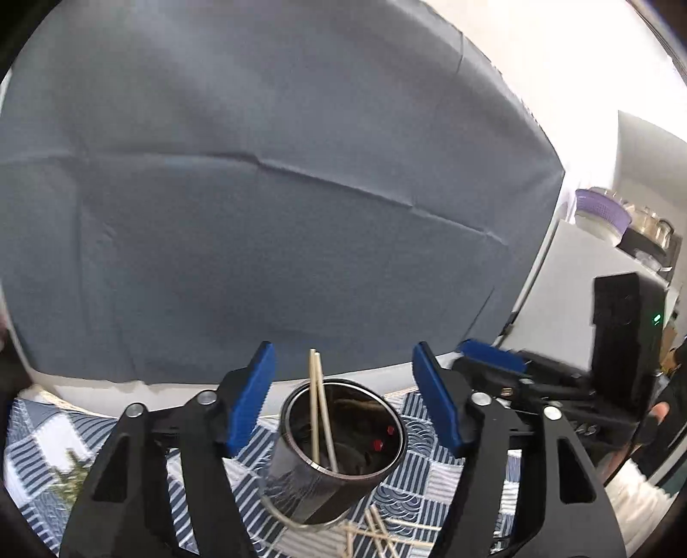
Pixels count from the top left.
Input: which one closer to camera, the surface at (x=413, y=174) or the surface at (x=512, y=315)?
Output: the surface at (x=413, y=174)
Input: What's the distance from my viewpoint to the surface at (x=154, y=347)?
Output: approx. 269 millimetres
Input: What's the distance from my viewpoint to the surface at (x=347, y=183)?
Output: approx. 285 millimetres
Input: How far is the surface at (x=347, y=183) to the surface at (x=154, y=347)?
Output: approx. 315 millimetres
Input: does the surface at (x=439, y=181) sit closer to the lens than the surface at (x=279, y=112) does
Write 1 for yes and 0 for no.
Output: 0
